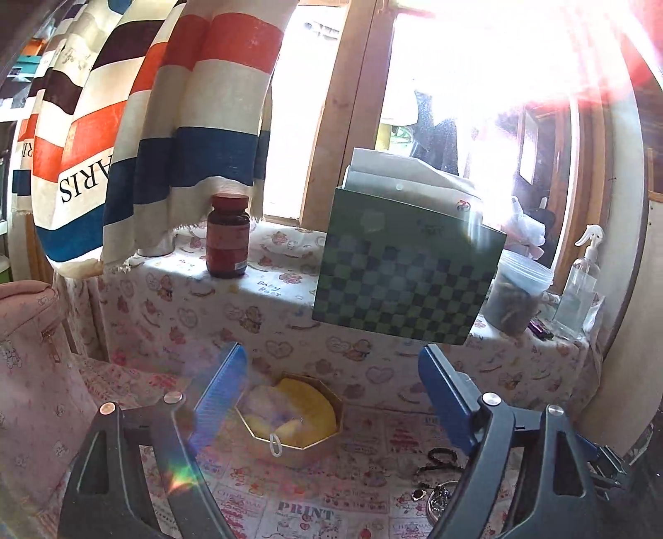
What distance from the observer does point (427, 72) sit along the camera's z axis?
0.581 meters

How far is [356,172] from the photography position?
0.773ft

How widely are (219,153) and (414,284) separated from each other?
24.0cm

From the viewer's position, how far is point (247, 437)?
0.716 feet

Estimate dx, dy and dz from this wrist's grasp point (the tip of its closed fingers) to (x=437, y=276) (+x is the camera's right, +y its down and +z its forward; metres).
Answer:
(0.101, -0.035, 0.095)

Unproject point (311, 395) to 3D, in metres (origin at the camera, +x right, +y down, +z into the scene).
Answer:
(-0.023, 0.147, 0.292)

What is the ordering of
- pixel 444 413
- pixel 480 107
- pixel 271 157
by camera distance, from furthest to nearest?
pixel 480 107 → pixel 271 157 → pixel 444 413

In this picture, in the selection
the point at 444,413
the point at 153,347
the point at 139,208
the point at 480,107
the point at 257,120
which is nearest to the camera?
the point at 444,413

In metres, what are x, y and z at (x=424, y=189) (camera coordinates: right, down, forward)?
(0.094, -0.087, 0.231)

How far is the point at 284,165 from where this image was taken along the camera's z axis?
16.07 inches

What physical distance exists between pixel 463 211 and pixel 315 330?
0.210 m

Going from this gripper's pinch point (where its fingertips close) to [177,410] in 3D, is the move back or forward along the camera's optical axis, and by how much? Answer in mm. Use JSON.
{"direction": "back", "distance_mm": 70}

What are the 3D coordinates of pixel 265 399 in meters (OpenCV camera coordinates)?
(-0.078, 0.149, 0.277)

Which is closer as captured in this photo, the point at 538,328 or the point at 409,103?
the point at 538,328

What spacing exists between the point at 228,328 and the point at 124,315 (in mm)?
219

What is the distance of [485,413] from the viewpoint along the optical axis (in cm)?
6.1

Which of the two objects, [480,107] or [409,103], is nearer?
[409,103]

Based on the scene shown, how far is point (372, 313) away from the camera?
9.72 inches

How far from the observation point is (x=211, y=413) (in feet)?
0.230

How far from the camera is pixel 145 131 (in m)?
0.165

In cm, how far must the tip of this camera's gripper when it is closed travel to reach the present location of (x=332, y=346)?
16.9

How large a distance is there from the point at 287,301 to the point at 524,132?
111.5cm

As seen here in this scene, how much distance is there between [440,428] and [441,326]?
0.180 m

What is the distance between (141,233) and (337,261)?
0.672ft

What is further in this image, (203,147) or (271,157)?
(271,157)

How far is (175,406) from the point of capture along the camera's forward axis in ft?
0.202

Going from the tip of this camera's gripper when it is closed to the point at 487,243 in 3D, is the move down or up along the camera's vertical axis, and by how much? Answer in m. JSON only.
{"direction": "up", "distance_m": 0.067}
